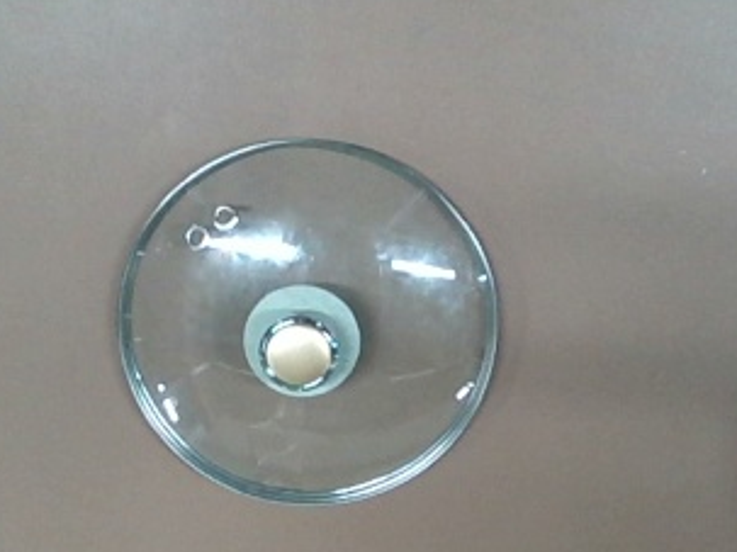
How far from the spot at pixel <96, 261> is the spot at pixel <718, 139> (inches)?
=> 15.5 in
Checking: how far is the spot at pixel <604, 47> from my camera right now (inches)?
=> 22.5 in
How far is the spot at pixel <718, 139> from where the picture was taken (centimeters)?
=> 58.5 cm
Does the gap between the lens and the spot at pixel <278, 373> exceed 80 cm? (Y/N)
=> N
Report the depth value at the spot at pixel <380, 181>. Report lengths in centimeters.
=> 58.6 cm
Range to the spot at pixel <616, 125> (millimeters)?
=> 582 mm
